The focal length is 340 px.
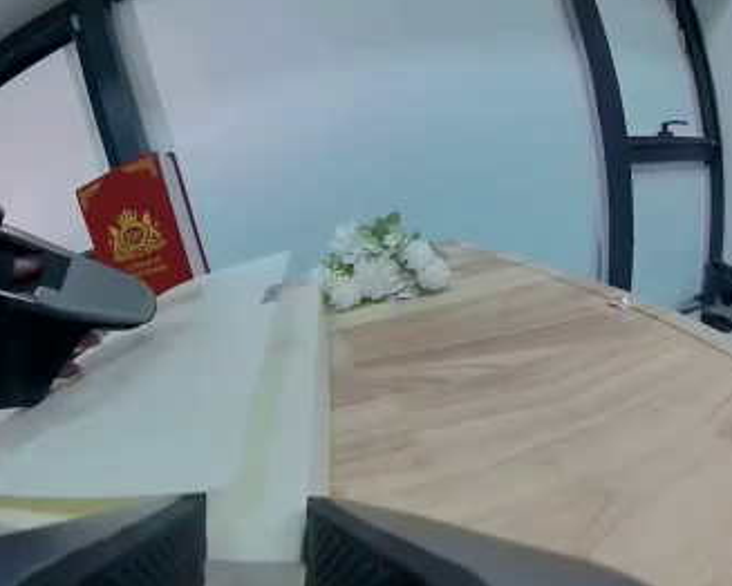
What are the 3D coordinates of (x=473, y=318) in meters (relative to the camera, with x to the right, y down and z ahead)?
(0.112, 0.025, 0.363)

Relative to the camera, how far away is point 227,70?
88.5 cm

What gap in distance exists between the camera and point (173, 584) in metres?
0.064

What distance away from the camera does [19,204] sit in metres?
0.757

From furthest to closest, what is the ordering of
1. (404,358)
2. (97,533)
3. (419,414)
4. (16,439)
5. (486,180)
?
(486,180)
(404,358)
(419,414)
(16,439)
(97,533)

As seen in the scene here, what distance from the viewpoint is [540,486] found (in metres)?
0.158

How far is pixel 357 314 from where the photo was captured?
42.3cm

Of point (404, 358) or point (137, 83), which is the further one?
point (137, 83)

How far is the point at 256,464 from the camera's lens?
11.5 cm

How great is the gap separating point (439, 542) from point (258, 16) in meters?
1.251

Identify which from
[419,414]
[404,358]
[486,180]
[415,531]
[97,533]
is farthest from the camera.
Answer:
[486,180]

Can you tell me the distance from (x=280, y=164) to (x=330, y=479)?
0.983 meters

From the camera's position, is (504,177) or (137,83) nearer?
(137,83)

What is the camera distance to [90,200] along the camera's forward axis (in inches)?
15.22

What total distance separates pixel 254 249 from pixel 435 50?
0.874m

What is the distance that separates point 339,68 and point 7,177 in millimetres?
1181

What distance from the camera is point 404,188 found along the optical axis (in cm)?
110.0

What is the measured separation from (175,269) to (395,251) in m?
0.297

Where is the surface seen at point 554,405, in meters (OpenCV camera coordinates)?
(0.126, 0.069, 0.216)

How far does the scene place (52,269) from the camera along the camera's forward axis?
115mm

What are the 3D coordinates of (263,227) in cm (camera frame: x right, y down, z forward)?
(-31.0, -21.1, 101.8)

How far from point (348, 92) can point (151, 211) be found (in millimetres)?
815

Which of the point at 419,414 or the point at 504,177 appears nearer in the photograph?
the point at 419,414
